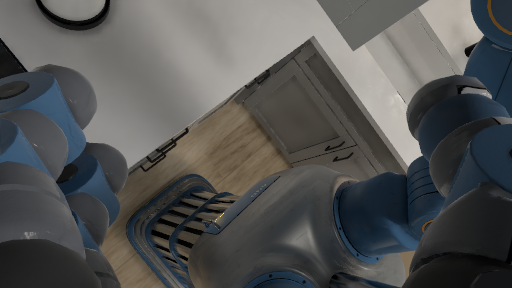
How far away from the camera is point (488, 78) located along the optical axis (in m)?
0.339

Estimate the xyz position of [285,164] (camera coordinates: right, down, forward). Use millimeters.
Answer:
(184, 128, 2104)

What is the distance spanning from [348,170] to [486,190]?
5.298 ft

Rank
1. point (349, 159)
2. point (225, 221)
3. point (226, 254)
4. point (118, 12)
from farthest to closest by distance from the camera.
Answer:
1. point (349, 159)
2. point (118, 12)
3. point (225, 221)
4. point (226, 254)

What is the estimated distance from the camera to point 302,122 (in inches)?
65.52

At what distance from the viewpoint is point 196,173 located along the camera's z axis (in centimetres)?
188.2

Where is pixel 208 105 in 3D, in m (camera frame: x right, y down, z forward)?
(-0.142, -0.115, 1.011)

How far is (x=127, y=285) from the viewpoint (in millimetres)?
1651

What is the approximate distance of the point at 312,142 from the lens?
5.602 ft

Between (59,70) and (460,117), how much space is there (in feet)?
0.367

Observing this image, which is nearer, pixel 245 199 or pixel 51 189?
pixel 51 189

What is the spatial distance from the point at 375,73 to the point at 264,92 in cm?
60.2

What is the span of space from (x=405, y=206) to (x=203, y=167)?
4.801 feet

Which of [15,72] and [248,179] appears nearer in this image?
[15,72]

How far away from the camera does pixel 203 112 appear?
100.1 centimetres

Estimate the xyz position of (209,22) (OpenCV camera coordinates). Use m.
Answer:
(-0.146, -0.382, 1.063)

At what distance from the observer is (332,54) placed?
122.9 centimetres

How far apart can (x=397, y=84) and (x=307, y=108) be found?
18.37 inches

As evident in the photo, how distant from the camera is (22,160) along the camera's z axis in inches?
2.77

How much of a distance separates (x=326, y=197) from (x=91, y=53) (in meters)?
0.728

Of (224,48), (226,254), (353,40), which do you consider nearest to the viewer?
(226,254)

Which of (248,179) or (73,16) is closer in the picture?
(73,16)

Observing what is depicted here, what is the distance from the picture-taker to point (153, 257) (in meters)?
1.525
